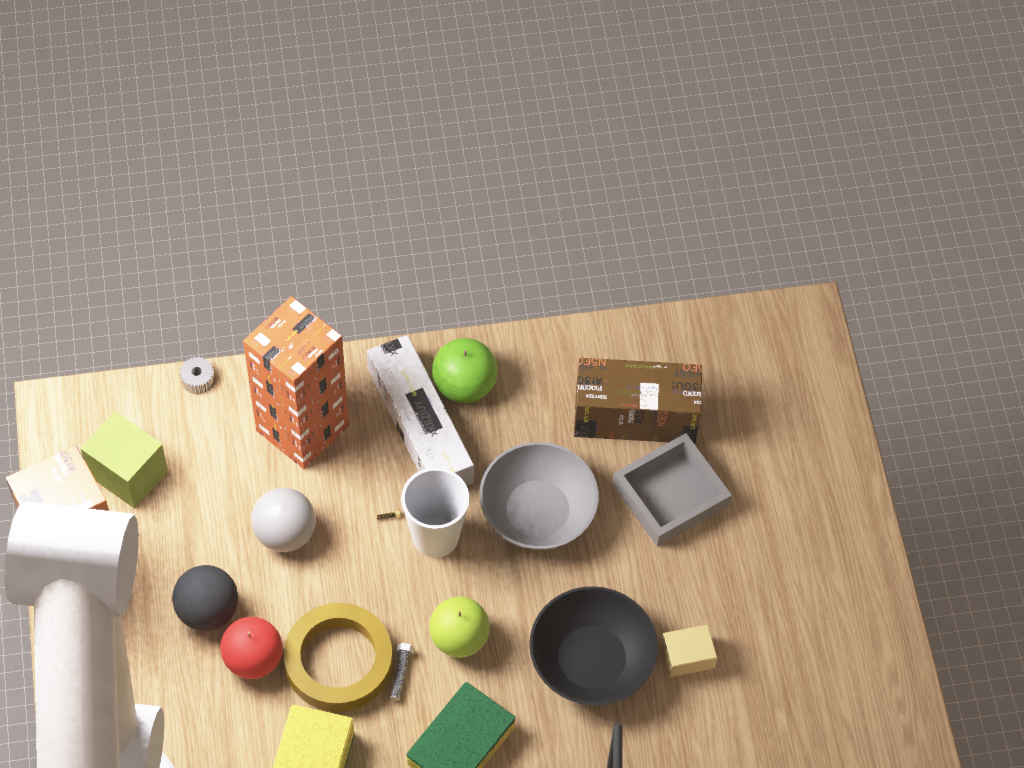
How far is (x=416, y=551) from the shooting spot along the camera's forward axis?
251.9 cm

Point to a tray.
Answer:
(671,489)

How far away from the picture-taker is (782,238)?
3.432 metres

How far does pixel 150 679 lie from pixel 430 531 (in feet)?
1.050

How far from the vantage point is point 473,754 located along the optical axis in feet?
7.819

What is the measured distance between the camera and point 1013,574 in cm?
318.4

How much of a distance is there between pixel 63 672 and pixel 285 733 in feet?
1.559

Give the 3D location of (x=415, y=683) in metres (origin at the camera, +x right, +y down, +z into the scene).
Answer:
(-0.098, 0.303, 2.447)

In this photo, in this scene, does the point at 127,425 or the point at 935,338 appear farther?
the point at 935,338

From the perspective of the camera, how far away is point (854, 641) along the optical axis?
2481 mm

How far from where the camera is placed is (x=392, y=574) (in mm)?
2505

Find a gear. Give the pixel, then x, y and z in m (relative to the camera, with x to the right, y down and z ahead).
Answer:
(197, 375), at (-0.340, -0.009, 2.613)

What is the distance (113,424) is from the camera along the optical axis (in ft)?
8.239

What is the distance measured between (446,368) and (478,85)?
1076 millimetres

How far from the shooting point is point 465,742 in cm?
238.9

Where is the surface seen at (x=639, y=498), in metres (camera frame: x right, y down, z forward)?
(0.133, 0.120, 2.526)

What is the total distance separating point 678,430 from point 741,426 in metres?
0.080

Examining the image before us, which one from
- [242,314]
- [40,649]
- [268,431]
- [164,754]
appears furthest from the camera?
[242,314]

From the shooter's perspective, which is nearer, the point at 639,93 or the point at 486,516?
the point at 486,516
